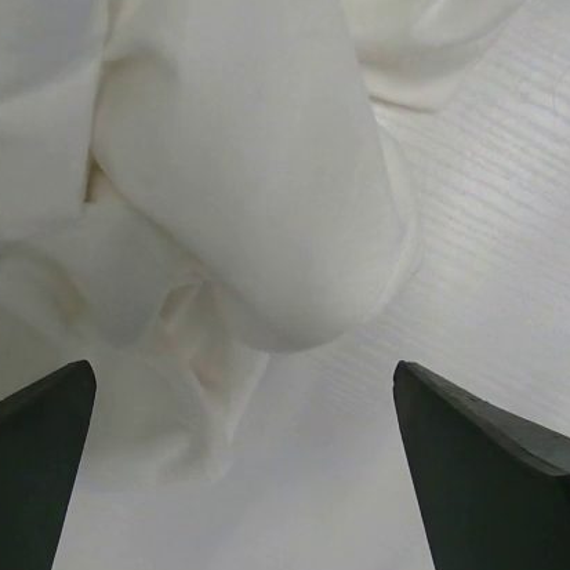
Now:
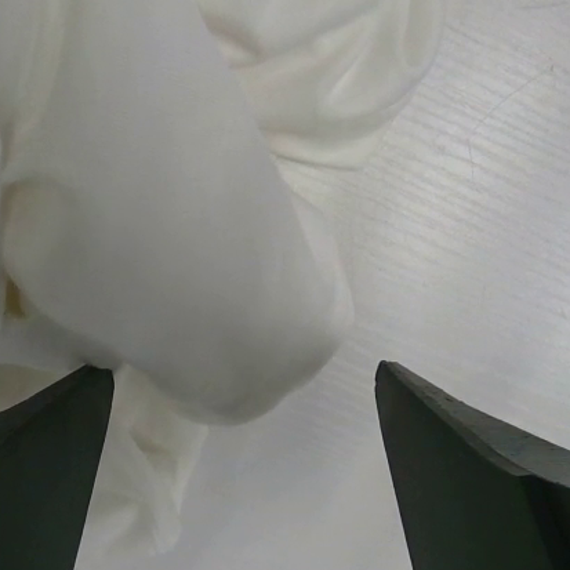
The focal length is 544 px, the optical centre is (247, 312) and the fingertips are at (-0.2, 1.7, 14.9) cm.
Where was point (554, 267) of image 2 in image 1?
out of view
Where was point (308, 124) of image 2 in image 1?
[396, 52]
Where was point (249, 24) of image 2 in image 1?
out of view
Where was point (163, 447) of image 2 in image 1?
[217, 384]
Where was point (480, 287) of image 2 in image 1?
[552, 244]
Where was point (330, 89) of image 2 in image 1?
[425, 10]
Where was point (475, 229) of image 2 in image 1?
[552, 183]
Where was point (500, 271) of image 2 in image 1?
out of view
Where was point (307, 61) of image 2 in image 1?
out of view
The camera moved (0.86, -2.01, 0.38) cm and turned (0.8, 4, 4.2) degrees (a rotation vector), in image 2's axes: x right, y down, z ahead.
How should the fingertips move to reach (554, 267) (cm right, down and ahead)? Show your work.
Same point in image 1: out of view, so can't triangulate
Estimated depth ~ 19.3 cm
Right of the camera = (x - centre x) * depth / focal length = (554 - 247) * 19.3 / 544 = 10.9 cm
Down from the camera = (y - centre y) * depth / focal length = (267 - 312) * 19.3 / 544 = -1.6 cm
Offset = (right, down, depth) - fingertips = (10.9, -1.6, 19.3) - (-0.2, 1.7, 14.9) = (11.1, -3.3, 4.4) cm
Between the fingers? no
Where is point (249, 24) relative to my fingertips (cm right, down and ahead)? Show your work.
Same point in image 1: out of view, so can't triangulate
Estimated depth ~ 14.5 cm
Right of the camera = (x - centre x) * depth / focal length = (249 - 247) * 14.5 / 544 = 0.1 cm
Down from the camera = (y - centre y) * depth / focal length = (24 - 312) * 14.5 / 544 = -7.7 cm
Offset = (right, down, depth) - fingertips = (0.1, -7.7, 14.5) - (-0.2, 1.7, 14.9) = (0.3, -9.4, -0.4) cm
Between the fingers? no
